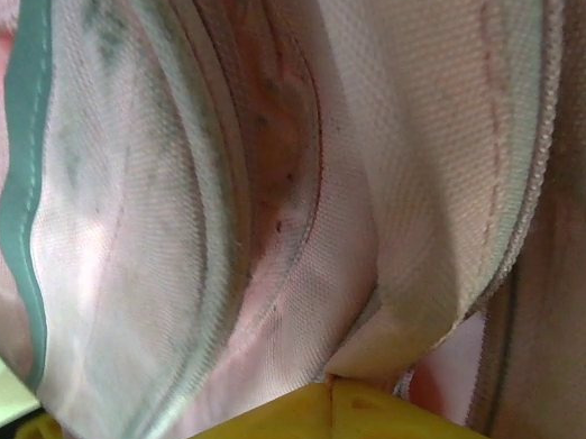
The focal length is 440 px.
Of the surface at 6,412 and the surface at 311,436, the camera is farther from the surface at 6,412.
The surface at 358,380 is at a depth of 8.5cm.
Looking through the camera, the surface at 478,276 is about 6.8cm away.
The picture puts the surface at 345,167 at a depth of 8.4cm.
Measured from the camera, the surface at 448,320 is 7.1cm away.
